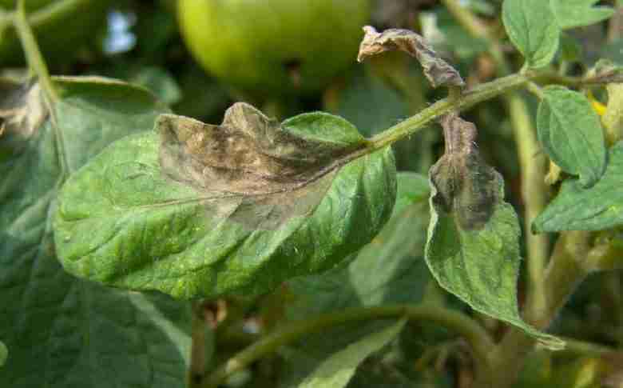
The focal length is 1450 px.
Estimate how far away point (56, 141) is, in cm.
34.7
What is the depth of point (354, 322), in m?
0.339
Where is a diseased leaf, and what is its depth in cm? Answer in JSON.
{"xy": [223, 204], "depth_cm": 27.5}
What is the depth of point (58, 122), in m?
0.353
